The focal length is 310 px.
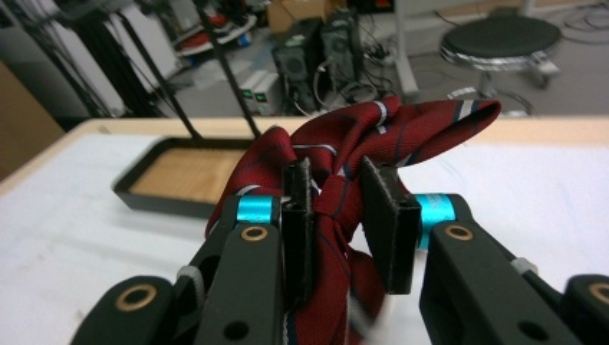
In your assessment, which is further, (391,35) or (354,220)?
(391,35)

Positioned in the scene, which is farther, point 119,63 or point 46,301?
point 119,63

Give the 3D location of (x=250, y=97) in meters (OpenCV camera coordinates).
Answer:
(-0.287, -0.416, 1.699)

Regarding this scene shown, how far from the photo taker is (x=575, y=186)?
24.1 cm

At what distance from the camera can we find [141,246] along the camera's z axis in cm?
30.2

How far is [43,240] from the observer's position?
1.140ft

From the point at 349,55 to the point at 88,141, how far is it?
4.401 feet

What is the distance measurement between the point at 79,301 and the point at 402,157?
0.992ft

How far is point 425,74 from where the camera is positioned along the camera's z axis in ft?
5.43

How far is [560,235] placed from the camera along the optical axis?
216mm

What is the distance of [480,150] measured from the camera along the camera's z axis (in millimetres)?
293

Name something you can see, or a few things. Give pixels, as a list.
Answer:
- dark red striped tie (359, 141)

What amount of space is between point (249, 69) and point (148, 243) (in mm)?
2184

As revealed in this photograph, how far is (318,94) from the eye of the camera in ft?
5.29

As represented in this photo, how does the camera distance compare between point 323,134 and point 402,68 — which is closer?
point 323,134

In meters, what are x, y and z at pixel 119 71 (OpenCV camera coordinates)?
(-0.726, -0.405, 1.225)

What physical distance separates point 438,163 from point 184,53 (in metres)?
2.65

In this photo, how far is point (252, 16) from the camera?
9.535ft
